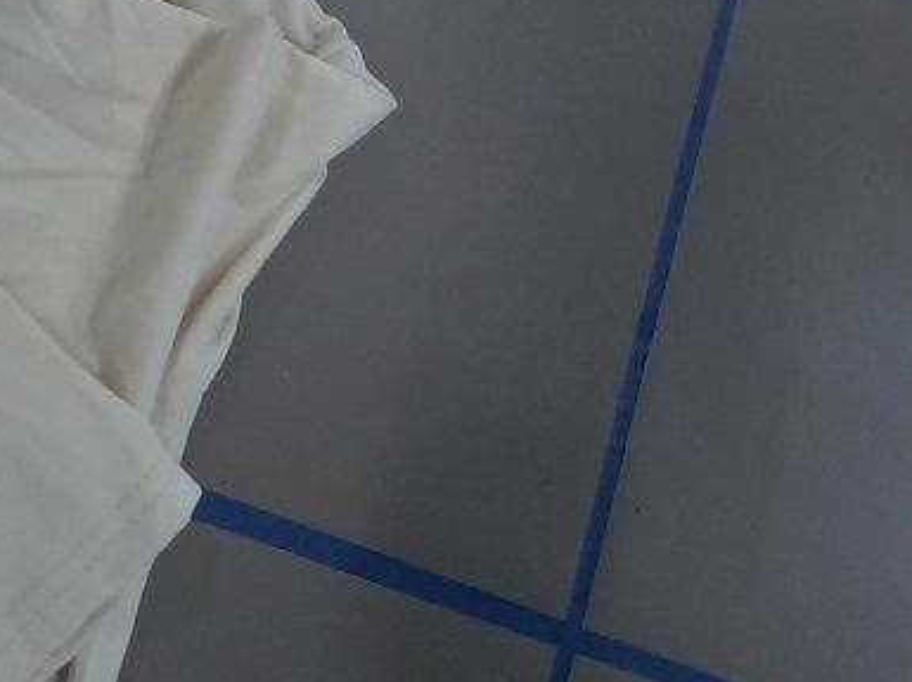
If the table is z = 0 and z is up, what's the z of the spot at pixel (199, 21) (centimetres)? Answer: 1.5 cm
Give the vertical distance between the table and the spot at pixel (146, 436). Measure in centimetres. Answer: 2.0 cm
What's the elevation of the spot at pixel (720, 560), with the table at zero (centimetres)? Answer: 0.0 cm
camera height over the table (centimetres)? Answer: 30.1 cm
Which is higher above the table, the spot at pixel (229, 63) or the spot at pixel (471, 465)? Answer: the spot at pixel (229, 63)
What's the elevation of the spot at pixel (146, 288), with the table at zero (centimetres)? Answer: 1.6 cm
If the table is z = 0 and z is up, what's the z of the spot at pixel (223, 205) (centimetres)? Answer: 2.0 cm
